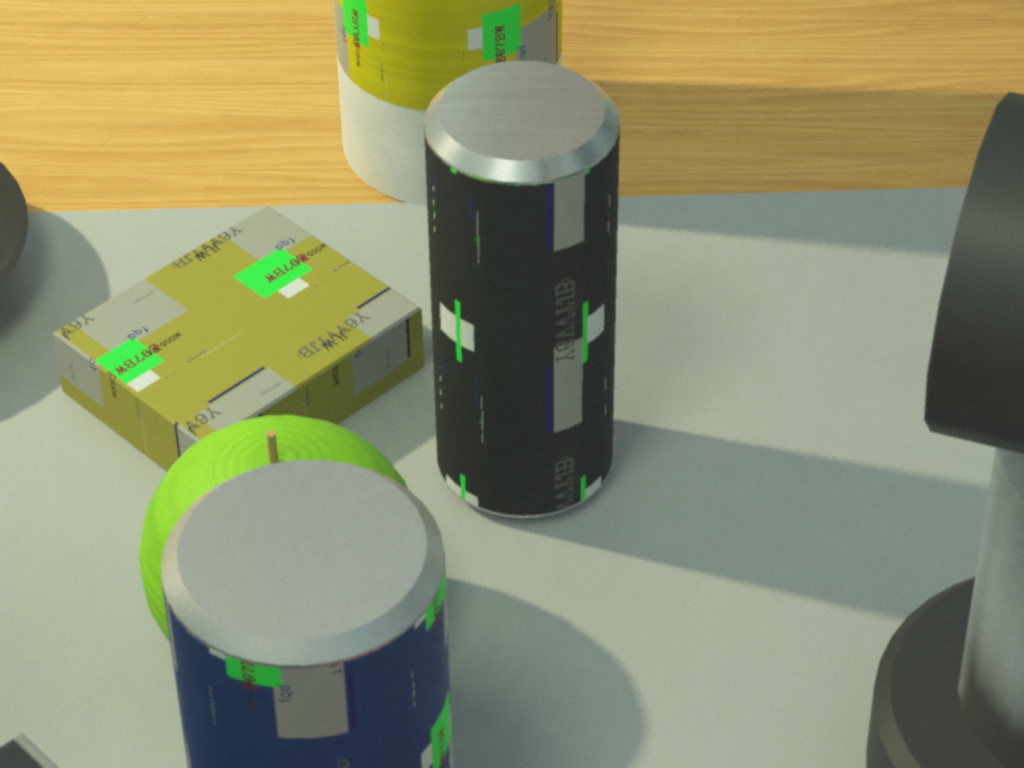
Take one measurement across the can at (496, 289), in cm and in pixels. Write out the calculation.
Actual size ~ 5.2 cm
Edges: (430, 289), (615, 289)
Apparent size = 615 - 430 = 185 px
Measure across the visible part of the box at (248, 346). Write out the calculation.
Actual size ~ 9.3 cm
Edges: (111, 428), (370, 274)
Apparent size = sqrt((370 - 111)**2 + (428 - 274)**2) = 301 px
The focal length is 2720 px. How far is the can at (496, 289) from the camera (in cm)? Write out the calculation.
Distance = focal length * actual size / apparent size = 2720 * 5.2 / 185 = 76.5 cm
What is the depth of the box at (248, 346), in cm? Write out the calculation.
Distance = focal length * actual size / apparent size = 2720 * 9.3 / 301 = 84.0 cm
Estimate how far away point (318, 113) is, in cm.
95.7
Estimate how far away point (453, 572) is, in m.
0.792
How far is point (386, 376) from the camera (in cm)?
84.4
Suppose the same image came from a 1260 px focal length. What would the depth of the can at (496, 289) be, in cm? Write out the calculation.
Distance = focal length * actual size / apparent size = 1260 * 5.2 / 185 = 35.4 cm
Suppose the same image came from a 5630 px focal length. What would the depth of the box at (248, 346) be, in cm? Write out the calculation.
Distance = focal length * actual size / apparent size = 5630 * 9.3 / 301 = 174.0 cm
